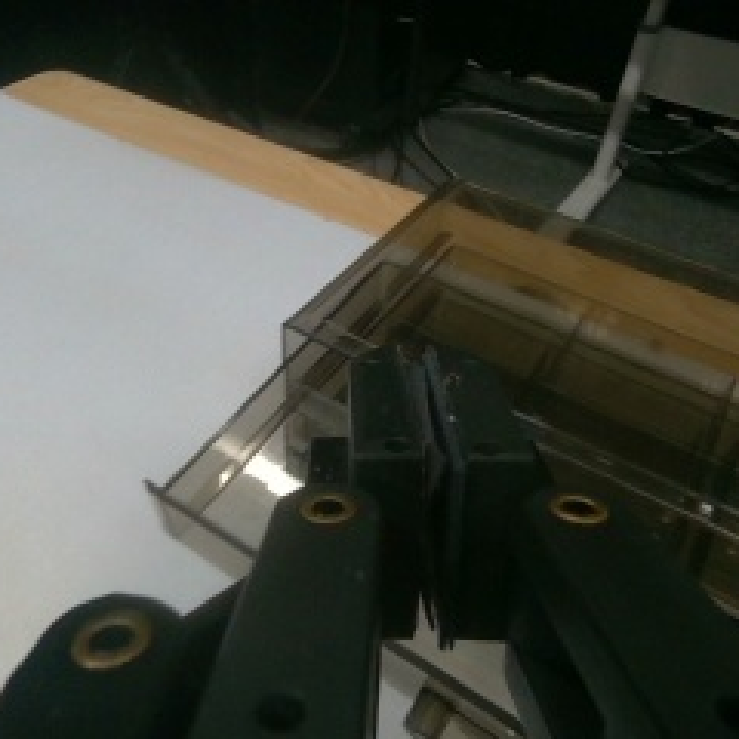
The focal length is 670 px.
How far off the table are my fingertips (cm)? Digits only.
18.2
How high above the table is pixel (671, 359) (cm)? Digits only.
5.6
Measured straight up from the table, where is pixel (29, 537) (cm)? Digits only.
0.0
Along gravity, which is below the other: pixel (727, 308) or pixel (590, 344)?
pixel (590, 344)
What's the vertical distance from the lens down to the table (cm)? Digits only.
26.7
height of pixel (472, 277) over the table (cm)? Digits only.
5.7
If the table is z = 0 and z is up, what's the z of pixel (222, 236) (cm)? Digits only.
0.0
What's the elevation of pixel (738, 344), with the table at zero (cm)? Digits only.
7.4
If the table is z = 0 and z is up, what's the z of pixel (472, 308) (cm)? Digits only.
4.6
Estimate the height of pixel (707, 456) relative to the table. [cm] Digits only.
3.8
